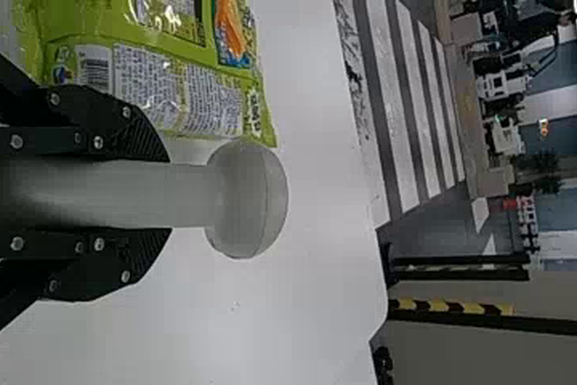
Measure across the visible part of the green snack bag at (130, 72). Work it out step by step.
Actual size ≈ 19.6 cm
Edges: (37, 72), (258, 72)
Size in pixels = 258 - 37 = 221 px
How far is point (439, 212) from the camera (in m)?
4.151
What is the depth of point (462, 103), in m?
6.100
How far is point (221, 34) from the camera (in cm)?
31.1
